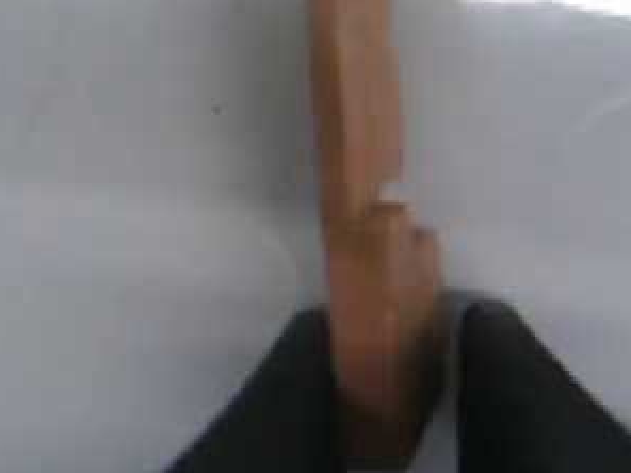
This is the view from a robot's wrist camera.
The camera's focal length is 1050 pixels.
**How far away does the spot at <536, 205> sit from the point where this was shot in cm? Format: JSON**
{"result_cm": 12.4}

**From this vantage point, how far off is the spot at <82, 348> in cm? Format: JSON**
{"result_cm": 12.8}

**How far into the scene is the spot at <267, 237>, counting from the camera in cm? Format: JSON**
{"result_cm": 12.5}

**depth from camera for the spot at <610, 158>
Measure in cm. Format: JSON**
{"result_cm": 12.3}

**Estimate how far from the lens the spot at <227, 90> is. Measure in cm. Format: JSON**
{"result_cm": 12.1}

